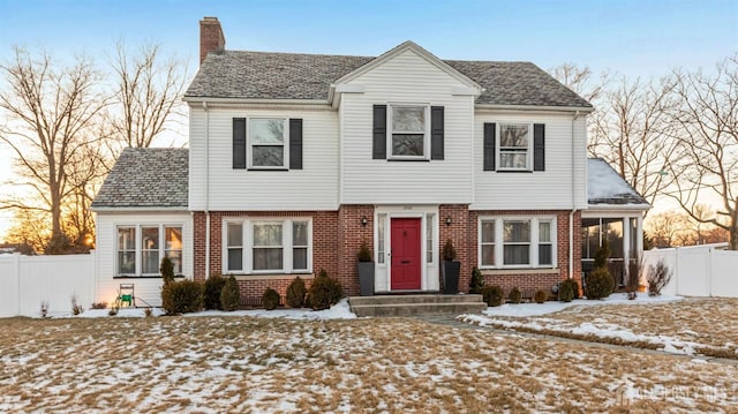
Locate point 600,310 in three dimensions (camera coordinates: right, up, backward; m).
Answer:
(5.77, -2.59, -12.48)

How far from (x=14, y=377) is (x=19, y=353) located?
1854 mm

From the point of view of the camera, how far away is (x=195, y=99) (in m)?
13.8

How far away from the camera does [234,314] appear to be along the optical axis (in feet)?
42.7

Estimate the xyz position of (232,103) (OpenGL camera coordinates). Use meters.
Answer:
(-3.84, 2.92, -14.05)

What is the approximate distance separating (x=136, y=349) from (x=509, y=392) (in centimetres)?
630

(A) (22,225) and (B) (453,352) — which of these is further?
(A) (22,225)

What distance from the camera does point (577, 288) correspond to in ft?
48.9

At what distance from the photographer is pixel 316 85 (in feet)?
50.1

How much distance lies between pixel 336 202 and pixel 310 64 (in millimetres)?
5569

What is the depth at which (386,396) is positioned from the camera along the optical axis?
6004 millimetres

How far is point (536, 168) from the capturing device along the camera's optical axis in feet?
49.2

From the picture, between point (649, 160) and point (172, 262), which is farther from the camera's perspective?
point (649, 160)

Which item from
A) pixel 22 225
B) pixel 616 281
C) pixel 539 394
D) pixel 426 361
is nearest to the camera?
pixel 539 394

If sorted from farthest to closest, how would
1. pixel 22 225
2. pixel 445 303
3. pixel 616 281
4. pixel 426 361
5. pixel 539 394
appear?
pixel 22 225 > pixel 616 281 > pixel 445 303 > pixel 426 361 > pixel 539 394

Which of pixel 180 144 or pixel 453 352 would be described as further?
pixel 180 144

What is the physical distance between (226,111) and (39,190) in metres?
17.1

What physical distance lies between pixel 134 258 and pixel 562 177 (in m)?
13.2

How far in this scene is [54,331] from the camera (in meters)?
10.9

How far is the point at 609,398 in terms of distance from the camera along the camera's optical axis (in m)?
5.80

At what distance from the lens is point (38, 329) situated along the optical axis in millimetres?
11320

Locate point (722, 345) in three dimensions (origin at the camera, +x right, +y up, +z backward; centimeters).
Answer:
(597, -234, -845)

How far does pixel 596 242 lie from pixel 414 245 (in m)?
7.28
